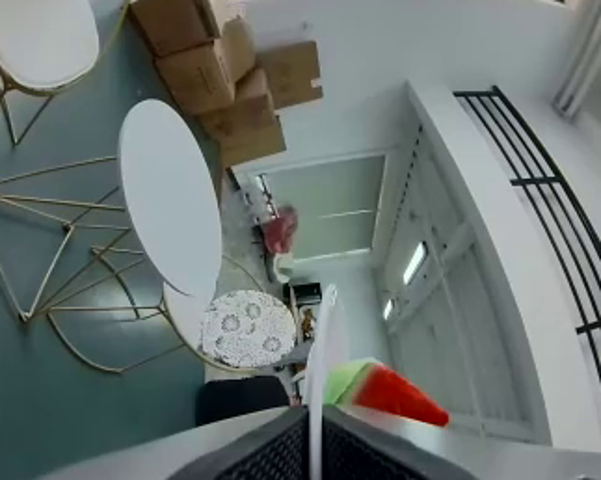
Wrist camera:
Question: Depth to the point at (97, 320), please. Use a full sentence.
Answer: Relative to the camera, the point at (97, 320) sits at a depth of 1.00 m.

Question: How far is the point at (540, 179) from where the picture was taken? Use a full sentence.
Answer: The distance between the lens and the point at (540, 179) is 2.33 m.

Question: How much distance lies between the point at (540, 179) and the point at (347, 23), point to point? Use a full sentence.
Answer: The point at (540, 179) and the point at (347, 23) sit about 2.52 m from each other.

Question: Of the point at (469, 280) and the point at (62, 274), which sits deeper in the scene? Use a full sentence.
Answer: Depth comparison of the point at (469, 280) and the point at (62, 274): the farther is the point at (469, 280).

